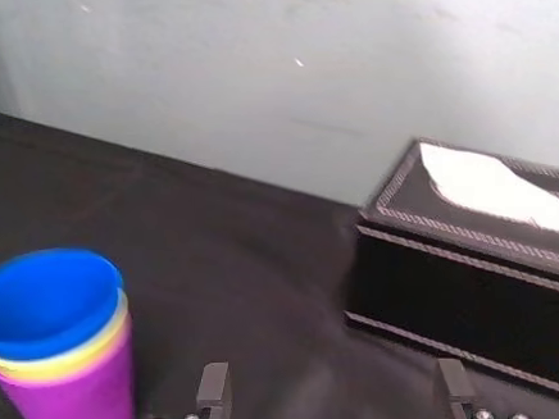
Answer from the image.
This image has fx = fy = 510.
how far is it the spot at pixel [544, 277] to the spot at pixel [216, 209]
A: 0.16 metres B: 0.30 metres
B
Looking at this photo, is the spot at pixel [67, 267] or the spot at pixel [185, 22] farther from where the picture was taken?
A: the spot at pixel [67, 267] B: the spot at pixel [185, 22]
B
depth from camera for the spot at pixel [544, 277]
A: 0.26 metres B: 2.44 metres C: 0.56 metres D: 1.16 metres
A
